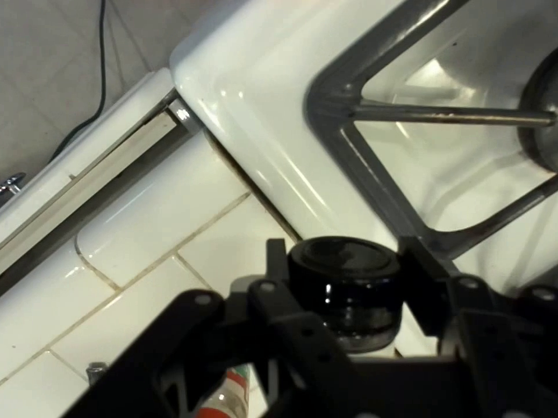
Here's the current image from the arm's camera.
I'm trying to tell which is farther from the camera, the point at (503, 33) or the drawer seen at (96, 174). the drawer seen at (96, 174)
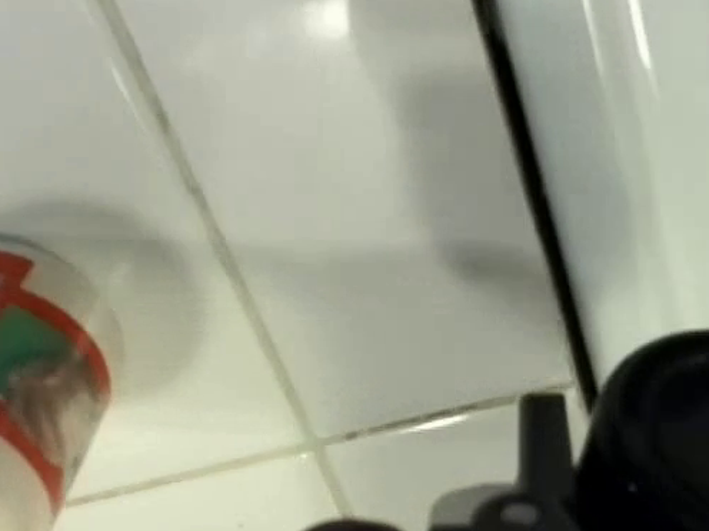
I'm trying to tell which is farther from the camera, the point at (378, 511) or the point at (29, 498). the point at (378, 511)
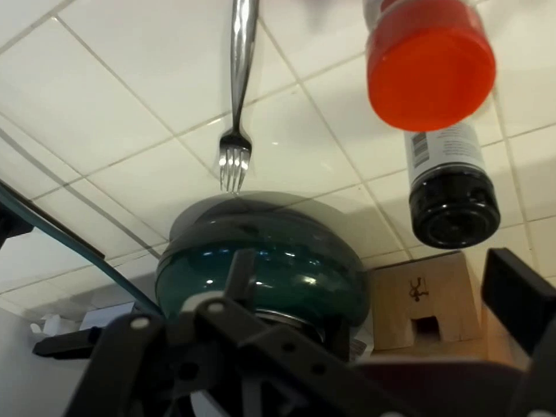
I'm trying to tell which is farther from the camera, the shiny dark-green round kettle seen at (296, 261) or the point at (416, 277). the point at (416, 277)
